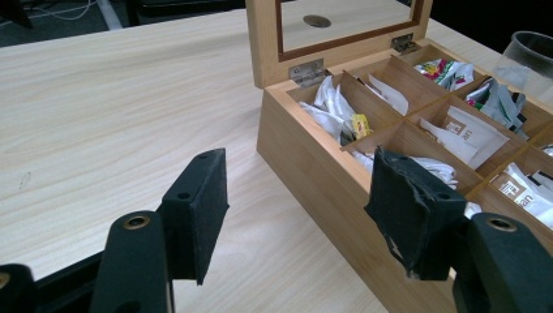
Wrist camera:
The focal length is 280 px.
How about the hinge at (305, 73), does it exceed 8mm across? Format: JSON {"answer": true}
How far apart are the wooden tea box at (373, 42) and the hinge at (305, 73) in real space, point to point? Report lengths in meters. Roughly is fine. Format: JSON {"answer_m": 0.09}
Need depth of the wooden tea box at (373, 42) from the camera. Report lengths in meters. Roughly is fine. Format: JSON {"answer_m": 0.28}
